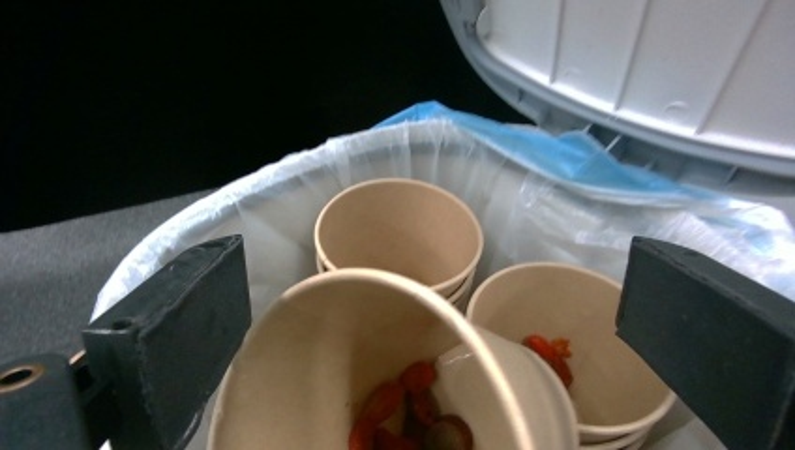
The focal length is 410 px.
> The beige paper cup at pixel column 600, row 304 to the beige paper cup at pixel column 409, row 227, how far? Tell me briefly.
My estimate is 0.096 m.
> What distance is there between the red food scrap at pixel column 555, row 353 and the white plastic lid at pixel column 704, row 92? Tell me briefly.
That's roughly 0.123 m.
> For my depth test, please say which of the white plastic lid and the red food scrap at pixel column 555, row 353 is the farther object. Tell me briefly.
The red food scrap is further away.
